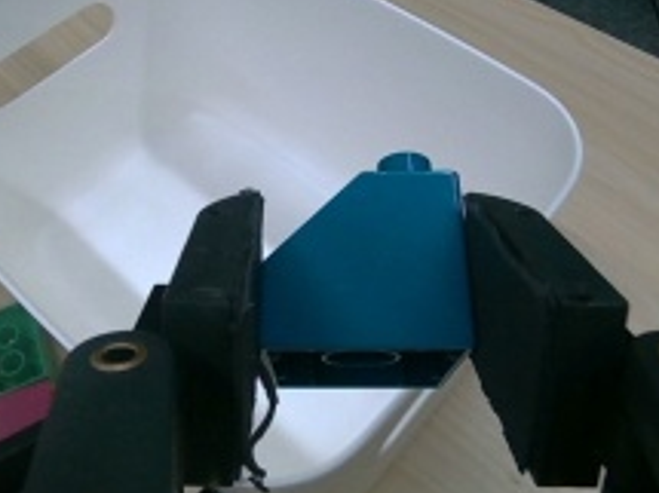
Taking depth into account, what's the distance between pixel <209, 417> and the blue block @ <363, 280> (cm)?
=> 3.3 cm
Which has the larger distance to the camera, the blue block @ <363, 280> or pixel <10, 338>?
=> Pixel <10, 338>
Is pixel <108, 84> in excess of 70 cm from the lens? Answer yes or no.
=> No
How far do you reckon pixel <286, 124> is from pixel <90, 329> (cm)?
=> 16.1 cm
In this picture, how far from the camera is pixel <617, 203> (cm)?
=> 39.9 cm
